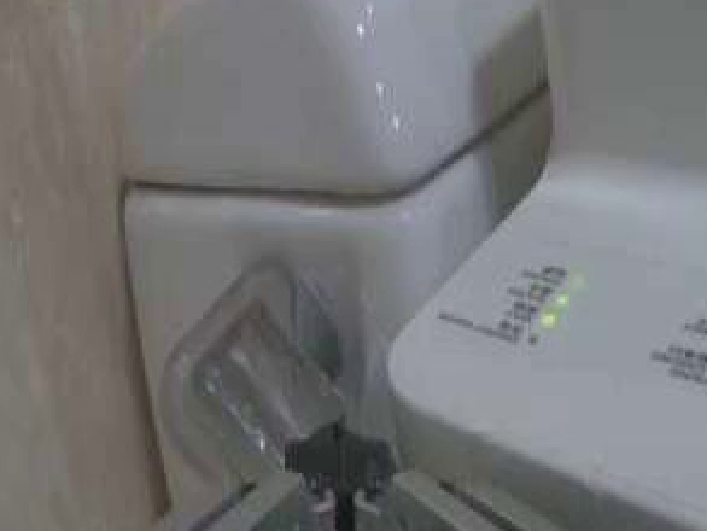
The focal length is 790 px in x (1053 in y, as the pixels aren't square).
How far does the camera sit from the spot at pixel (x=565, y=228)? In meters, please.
From the viewpoint of this photo, the spot at pixel (x=565, y=228) is 0.266 m away.
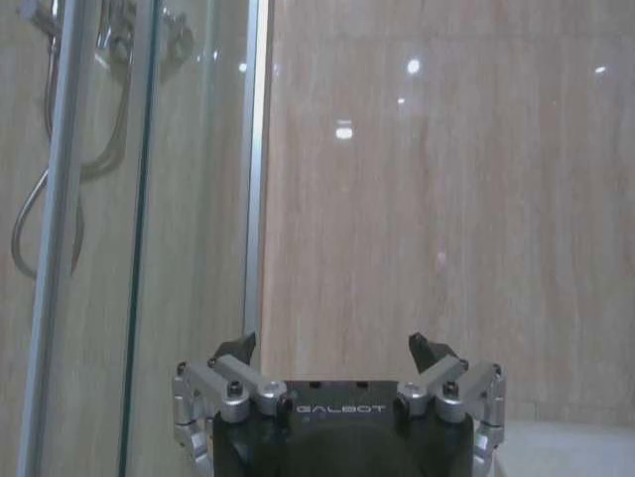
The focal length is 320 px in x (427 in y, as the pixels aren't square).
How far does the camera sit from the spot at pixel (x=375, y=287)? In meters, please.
From the viewpoint of this photo, the spot at pixel (x=375, y=287) is 0.688 m away.
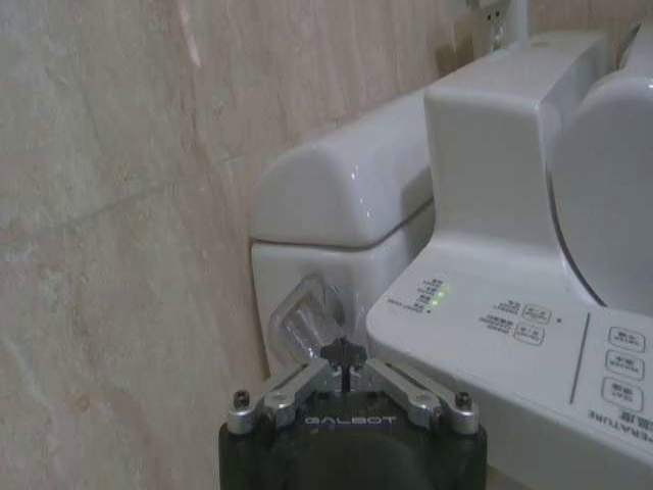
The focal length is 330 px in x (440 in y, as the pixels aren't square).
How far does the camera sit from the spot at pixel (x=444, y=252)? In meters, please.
From the viewpoint of this photo, the spot at pixel (x=444, y=252) is 0.263 m away.
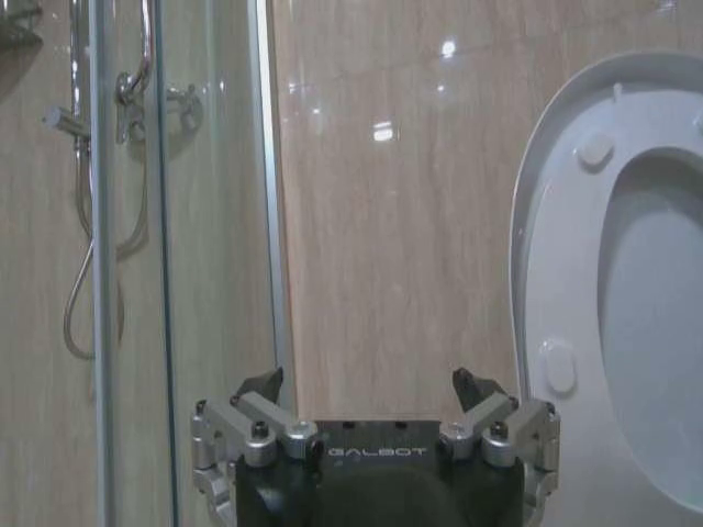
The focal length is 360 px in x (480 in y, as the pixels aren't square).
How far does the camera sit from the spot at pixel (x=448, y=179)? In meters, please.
From the viewpoint of this photo, the spot at pixel (x=448, y=179) is 0.786 m away.
